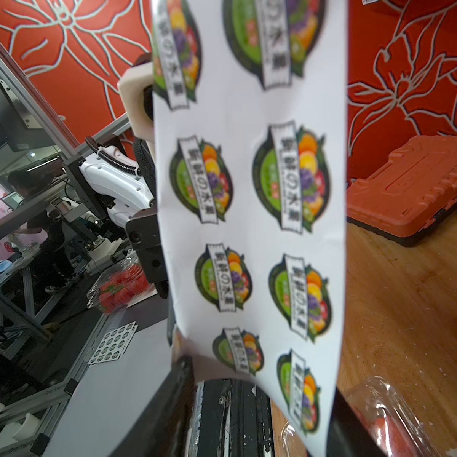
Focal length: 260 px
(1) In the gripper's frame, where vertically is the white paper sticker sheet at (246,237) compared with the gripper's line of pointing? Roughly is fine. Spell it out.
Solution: up: five centimetres
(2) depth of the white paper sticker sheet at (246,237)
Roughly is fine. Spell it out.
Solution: eight centimetres
